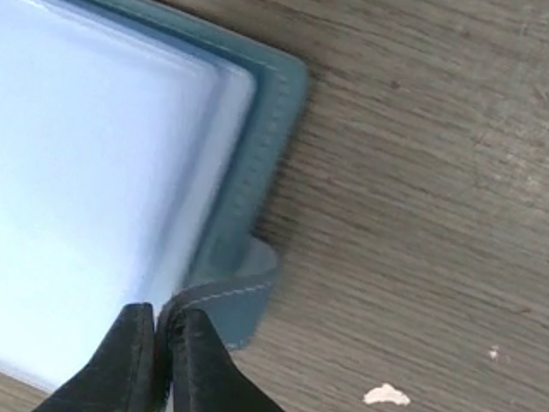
Prompt: Say which is nearer to the lens: the spot at column 518, row 201 or the spot at column 217, row 359.
Response: the spot at column 217, row 359

Prompt: Camera distance of the spot at column 361, row 60 in inches?
Response: 5.8 inches

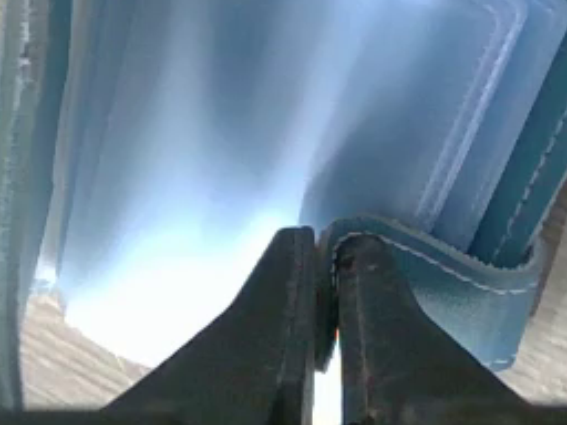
Prompt: Say which is nearer to the lens: the spot at column 362, row 213 or the spot at column 293, row 251.
Response: the spot at column 293, row 251

Prompt: Camera distance of the spot at column 433, row 213 in inches?
Response: 6.0 inches

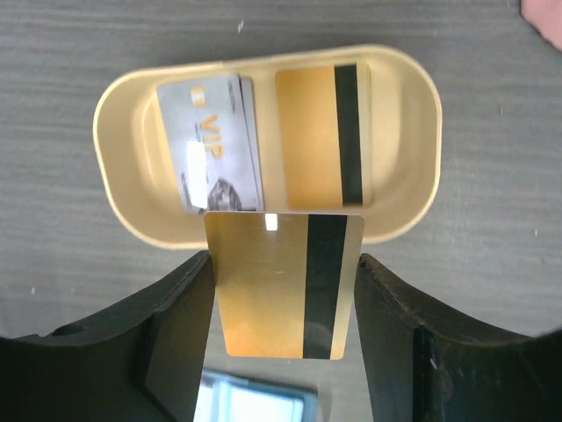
Prompt: Say which is nearer to the lens: the spot at column 401, row 308 or the spot at column 211, row 243.
Response: the spot at column 401, row 308

Prompt: Camera distance of the spot at column 175, row 163 in inches?
Response: 10.0 inches

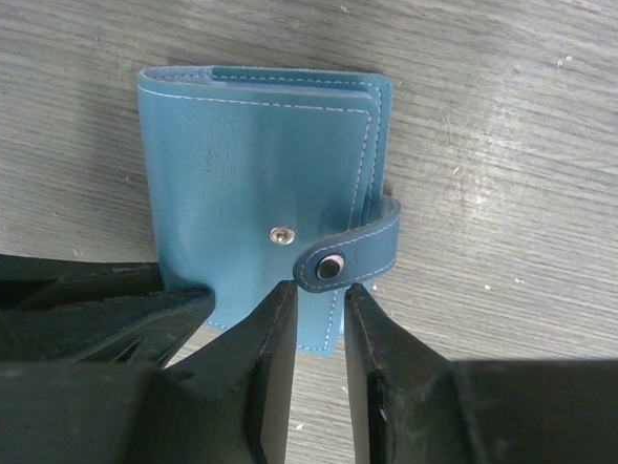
Prompt: Say which is nearer to the lens: the spot at column 349, row 40 or the spot at column 219, row 377.
Response: the spot at column 219, row 377

Prompt: Camera distance of the spot at column 179, row 257 in inches?
Response: 6.5 inches

